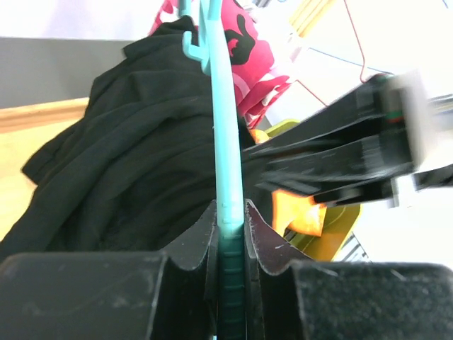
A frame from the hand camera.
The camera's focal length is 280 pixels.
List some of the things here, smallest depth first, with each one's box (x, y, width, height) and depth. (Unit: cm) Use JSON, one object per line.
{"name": "black cloth", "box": [0, 17, 272, 244], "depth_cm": 20.2}
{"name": "pink patterned cloth", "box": [149, 0, 145, 129], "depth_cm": 35.2}

